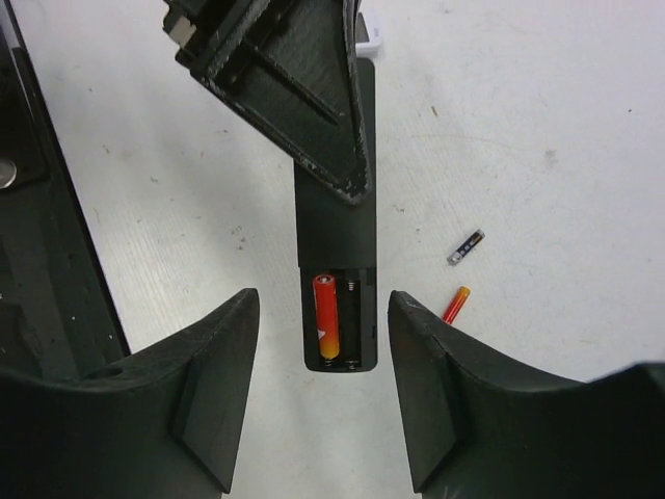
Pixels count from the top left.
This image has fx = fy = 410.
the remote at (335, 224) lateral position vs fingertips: 0.5 cm to the right
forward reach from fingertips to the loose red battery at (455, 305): 11.5 cm
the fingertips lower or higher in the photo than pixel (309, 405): higher
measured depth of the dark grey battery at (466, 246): 37.7 cm
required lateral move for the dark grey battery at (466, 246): right
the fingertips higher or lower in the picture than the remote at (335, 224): lower
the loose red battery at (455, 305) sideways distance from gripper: 11.5 cm to the right
